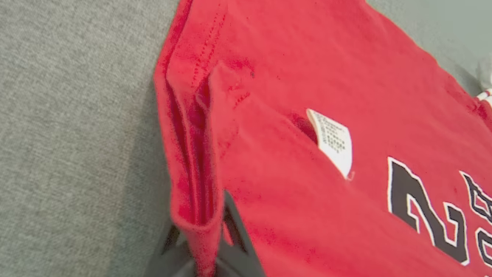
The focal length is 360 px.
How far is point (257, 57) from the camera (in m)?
0.178
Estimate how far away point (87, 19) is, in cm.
14.3
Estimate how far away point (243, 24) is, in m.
0.180
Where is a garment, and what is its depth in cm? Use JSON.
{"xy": [388, 241], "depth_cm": 17.1}
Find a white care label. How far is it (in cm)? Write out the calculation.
Location: (332, 134)
Edges: (325, 116), (347, 176)
Apparent size = √((347 − 325)² + (176 − 116)²) = 64 px
Real size ≈ 3.1 cm
Depth = focal length × real size ÷ apparent size = 360 × 3.1 ÷ 64 = 17.4 cm
